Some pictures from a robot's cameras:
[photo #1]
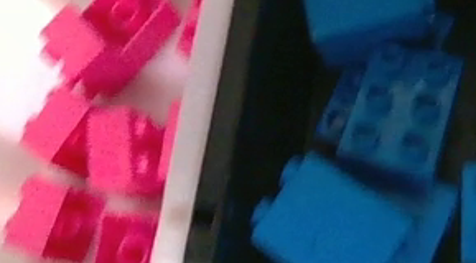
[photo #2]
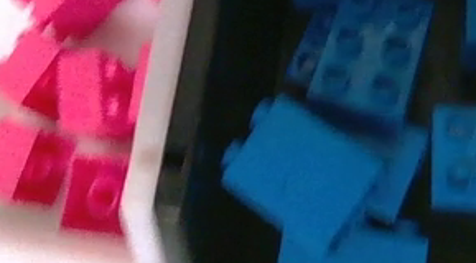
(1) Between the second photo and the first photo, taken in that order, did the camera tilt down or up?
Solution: up
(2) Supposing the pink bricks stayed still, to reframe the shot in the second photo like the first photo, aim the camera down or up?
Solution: up
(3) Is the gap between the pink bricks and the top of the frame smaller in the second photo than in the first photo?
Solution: yes
